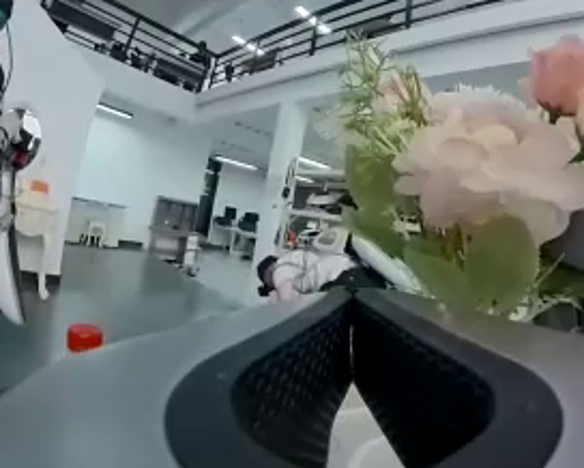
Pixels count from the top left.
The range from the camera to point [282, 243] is 3.46 meters.
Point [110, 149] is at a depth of 5.22 meters.
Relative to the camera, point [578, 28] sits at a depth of 1.35 meters.
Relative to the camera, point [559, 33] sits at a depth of 1.45 meters.
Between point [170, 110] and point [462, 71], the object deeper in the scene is point [170, 110].
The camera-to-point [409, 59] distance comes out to 2.35 meters.
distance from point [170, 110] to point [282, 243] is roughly 3.08 meters
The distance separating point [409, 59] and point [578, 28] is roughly 1.39 meters.
